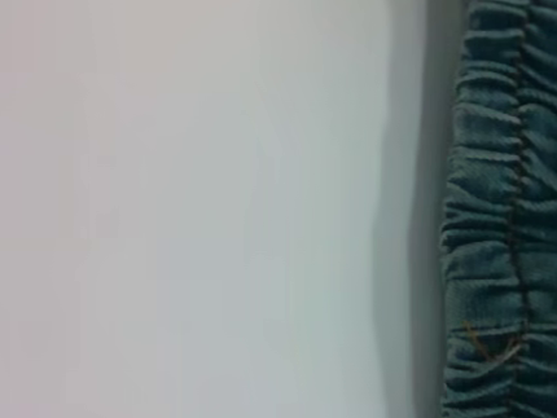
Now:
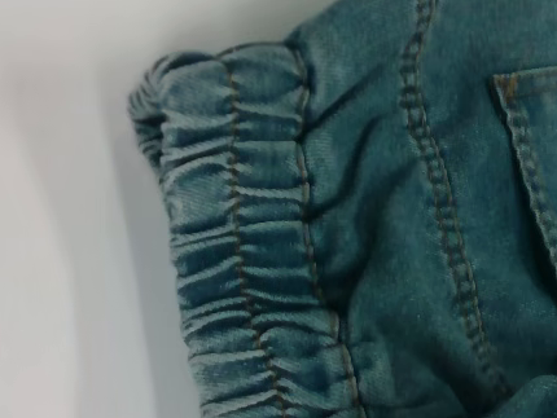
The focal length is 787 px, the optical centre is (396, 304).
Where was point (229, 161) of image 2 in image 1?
out of view
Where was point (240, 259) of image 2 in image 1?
[522, 34]
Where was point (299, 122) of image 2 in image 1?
out of view
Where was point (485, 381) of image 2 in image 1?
out of view
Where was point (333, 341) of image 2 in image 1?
out of view
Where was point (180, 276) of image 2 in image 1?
[471, 28]
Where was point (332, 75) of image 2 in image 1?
out of view
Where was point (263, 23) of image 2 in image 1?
out of view
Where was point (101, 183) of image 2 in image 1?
out of view
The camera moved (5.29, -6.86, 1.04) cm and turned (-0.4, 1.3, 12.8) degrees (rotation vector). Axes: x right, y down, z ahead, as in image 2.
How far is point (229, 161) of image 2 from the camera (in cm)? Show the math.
Match in image 1: out of view, so can't triangulate
Estimated depth ≈ 20.5 cm
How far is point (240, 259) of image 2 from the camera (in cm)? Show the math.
Match in image 1: (522, 34)
Lens distortion: small
Without the rotation = (522, 34) rotated by (0.4, -1.3, -12.8) degrees = (441, 9)
Parallax in y = 9 - 259 = -250 px
Pixels from centre = 9 - 304 = -295 px
Depth = (focal length * move down - pixels from centre * move ahead) / parallax = (787 * (-6.86) - (-295) * 1.04) / (-250) = (-5398.82 - (-306.8)) / (-250) = -5092.02 / (-250) = 20.4 cm
